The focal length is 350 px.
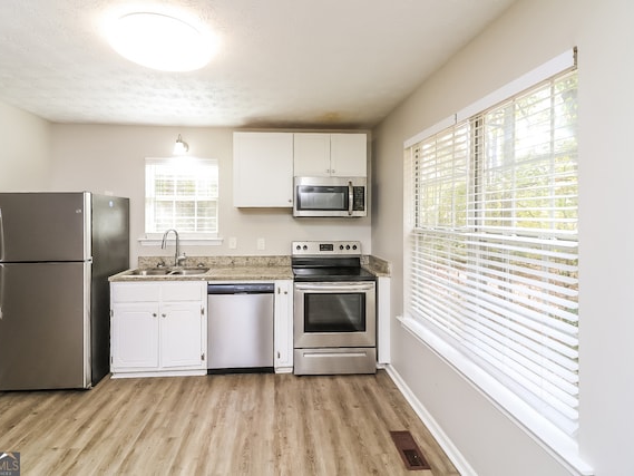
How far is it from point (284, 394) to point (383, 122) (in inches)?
106

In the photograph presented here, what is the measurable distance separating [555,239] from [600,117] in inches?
18.1

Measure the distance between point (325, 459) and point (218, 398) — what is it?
42.7 inches

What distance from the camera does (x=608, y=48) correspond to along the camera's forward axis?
1.13 meters

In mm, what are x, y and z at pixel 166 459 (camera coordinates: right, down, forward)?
(-889, 1308, 2005)

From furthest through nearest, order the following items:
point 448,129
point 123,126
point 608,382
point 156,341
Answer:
1. point 123,126
2. point 156,341
3. point 448,129
4. point 608,382

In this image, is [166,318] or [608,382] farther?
[166,318]

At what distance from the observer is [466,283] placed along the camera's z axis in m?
2.04

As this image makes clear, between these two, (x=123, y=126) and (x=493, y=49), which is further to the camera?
(x=123, y=126)

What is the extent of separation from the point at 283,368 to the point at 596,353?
2.52 metres

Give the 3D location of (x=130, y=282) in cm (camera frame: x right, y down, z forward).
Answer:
(-167, 40, 303)

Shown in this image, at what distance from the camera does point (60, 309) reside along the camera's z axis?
2.74 meters

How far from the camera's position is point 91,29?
5.76ft

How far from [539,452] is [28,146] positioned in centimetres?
434

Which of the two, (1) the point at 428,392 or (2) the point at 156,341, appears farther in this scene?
(2) the point at 156,341

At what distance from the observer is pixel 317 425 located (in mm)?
2384

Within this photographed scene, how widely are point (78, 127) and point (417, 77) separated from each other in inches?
133

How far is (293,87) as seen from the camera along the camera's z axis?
2605 millimetres

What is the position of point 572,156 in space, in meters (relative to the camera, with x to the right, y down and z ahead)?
(0.94, -0.30, 1.31)

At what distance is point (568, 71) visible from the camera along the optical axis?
1318mm

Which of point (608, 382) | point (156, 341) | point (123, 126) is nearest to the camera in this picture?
point (608, 382)

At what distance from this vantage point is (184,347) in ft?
10.1

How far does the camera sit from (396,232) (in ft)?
10.1
